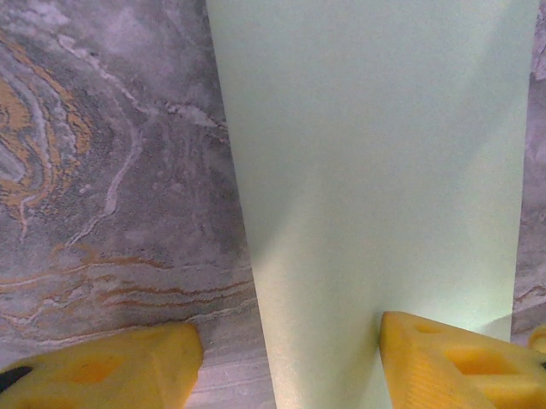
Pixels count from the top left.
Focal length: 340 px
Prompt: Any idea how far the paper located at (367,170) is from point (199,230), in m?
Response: 0.047 m.

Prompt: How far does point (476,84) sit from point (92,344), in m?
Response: 0.117 m.

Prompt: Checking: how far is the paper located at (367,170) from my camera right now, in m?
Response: 0.090 m.

